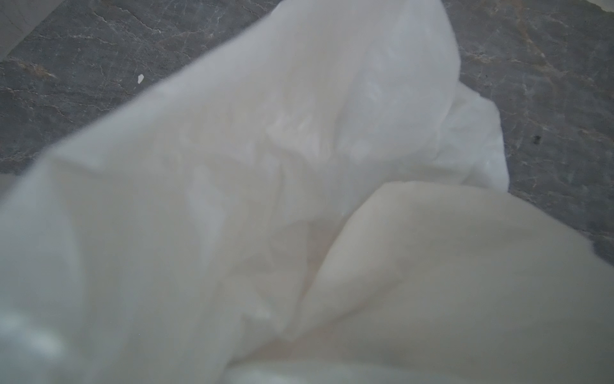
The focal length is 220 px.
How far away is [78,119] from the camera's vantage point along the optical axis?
0.714 feet

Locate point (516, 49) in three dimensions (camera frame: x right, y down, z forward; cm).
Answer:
(22.5, -13.5, 21.7)

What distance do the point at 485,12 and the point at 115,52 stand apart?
1.310 ft

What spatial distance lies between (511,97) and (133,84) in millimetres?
378

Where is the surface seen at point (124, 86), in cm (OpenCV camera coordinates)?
(-17.7, -10.3, 22.4)

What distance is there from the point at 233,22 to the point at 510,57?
0.947 feet

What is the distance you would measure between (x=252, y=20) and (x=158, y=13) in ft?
0.360

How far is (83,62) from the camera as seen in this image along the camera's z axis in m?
0.233

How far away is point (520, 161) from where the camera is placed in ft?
0.631

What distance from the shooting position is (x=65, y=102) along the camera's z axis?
22.3cm

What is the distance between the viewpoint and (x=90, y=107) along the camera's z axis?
0.221 metres

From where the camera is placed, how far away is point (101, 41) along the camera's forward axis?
0.239 m

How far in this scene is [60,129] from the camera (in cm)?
21.6

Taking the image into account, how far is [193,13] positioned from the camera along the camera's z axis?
0.242 metres

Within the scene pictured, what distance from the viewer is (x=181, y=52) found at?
0.231 metres

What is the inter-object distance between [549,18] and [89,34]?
496 mm

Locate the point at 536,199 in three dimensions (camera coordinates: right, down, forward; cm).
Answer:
(20.8, 0.6, 18.4)
